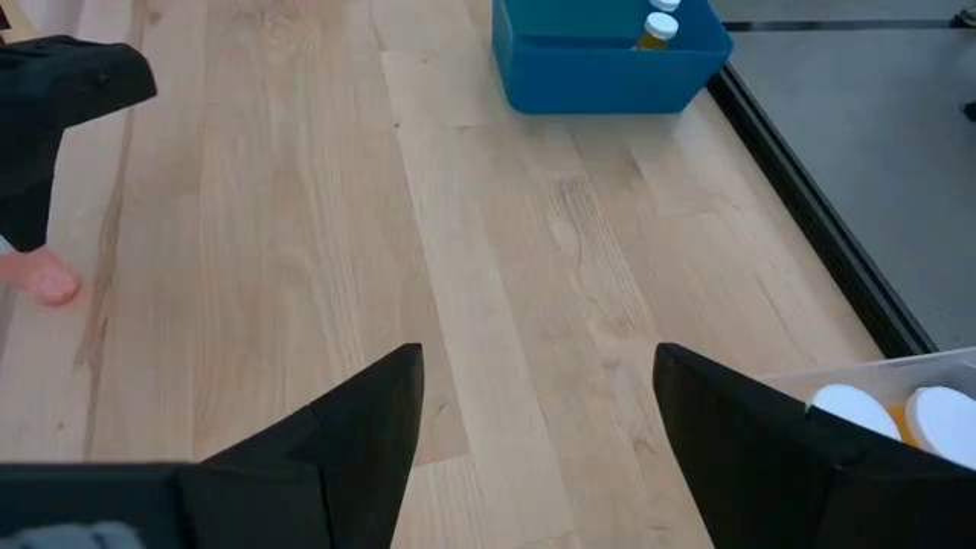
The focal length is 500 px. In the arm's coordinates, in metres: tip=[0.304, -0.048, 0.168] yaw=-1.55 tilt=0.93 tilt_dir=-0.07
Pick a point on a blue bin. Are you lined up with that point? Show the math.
Blue bin: pixel (574, 69)
Where the gripper would land if lowered vertically: (470, 492)
Error right in the image ≈ 0.069 m
Error up in the image ≈ 0.294 m
Image right, in the arm's axes = (cos(yaw), sin(yaw)) = (cos(-1.55), sin(-1.55)) = (0.021, -1.000)
Image up, in the arm's axes = (-sin(yaw), cos(yaw)) = (1.000, 0.021)
Move = error right * image right + error up * image up = 0.069 * (0.021, -1.000) + 0.294 * (1.000, 0.021) = (0.295, -0.063) m
Target = tip + move = (0.304, -0.048) + (0.295, -0.063) = (0.599, -0.111) m
Distance to move = sqrt(0.295^2 + (-0.063)^2) = 0.302 m
Lined up (within 0.02 m)? 0.302 >= 0.02, so no
